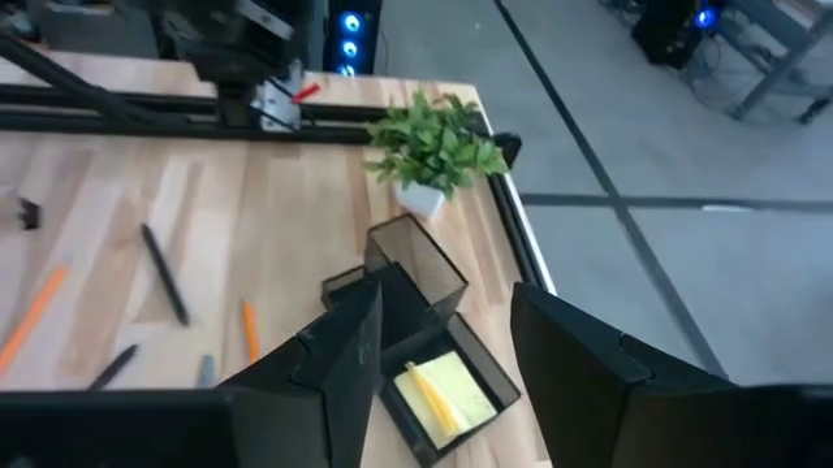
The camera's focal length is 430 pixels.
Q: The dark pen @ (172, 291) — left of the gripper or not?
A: yes
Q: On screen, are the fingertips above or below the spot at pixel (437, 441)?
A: above
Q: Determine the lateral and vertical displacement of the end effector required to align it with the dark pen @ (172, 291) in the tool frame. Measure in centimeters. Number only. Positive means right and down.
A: -26.4, 16.0
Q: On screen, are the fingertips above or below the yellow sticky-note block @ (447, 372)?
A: above
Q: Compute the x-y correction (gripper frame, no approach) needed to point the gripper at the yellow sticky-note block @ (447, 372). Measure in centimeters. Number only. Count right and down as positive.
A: 2.3, 23.7
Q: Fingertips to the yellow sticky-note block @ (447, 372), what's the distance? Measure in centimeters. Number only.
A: 35.5
